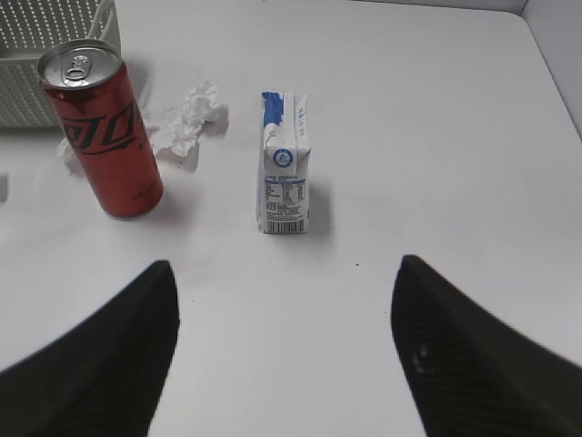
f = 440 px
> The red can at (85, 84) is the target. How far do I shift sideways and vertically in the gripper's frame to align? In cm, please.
You'd move 12.5 cm left and 2.3 cm up.
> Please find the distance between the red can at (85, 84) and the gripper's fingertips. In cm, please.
The gap is 23.2 cm.
